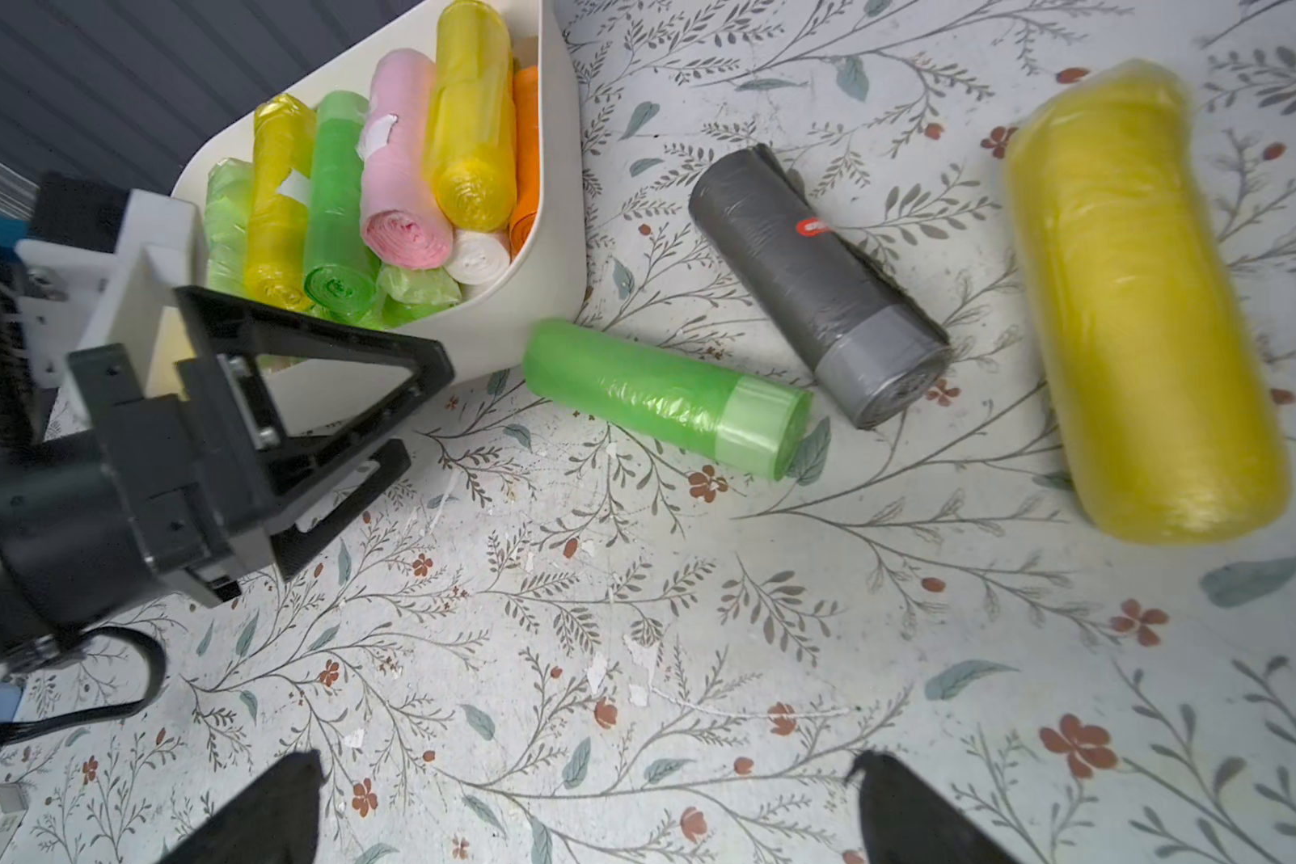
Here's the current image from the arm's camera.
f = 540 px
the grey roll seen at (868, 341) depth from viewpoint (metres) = 0.225
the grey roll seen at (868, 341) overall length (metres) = 0.149
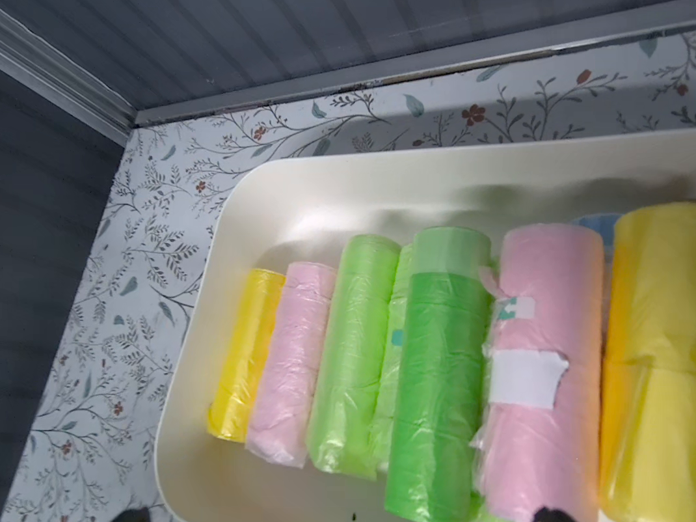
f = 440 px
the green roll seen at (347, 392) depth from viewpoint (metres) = 0.288
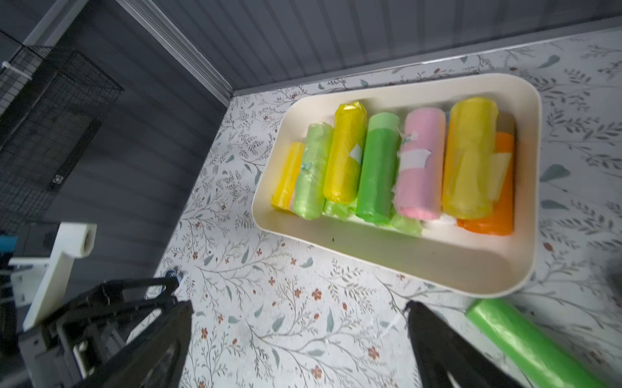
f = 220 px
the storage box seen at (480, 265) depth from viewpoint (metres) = 0.269
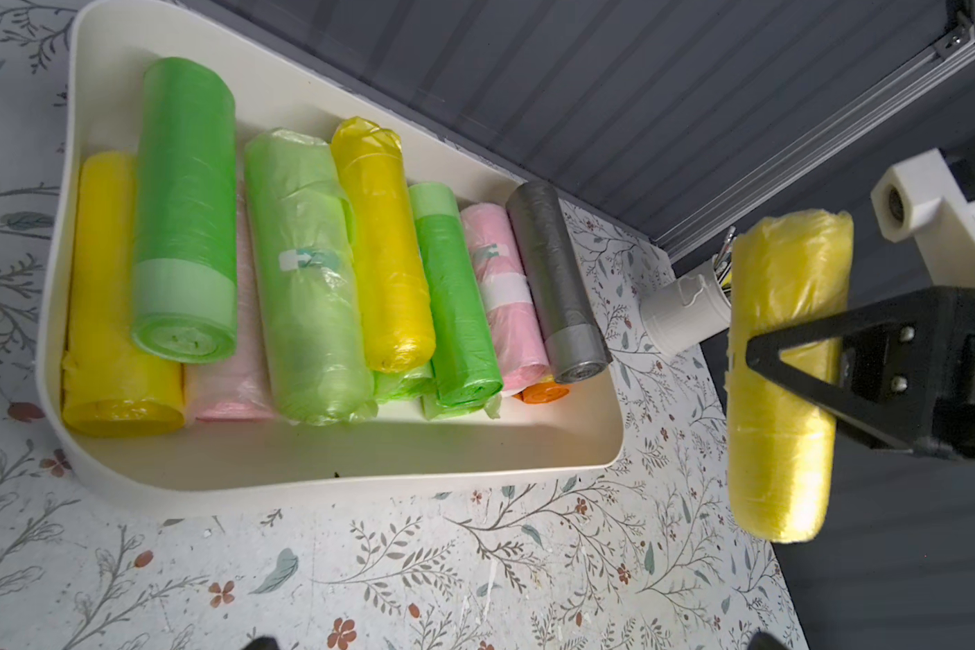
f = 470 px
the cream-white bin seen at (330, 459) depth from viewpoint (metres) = 0.291
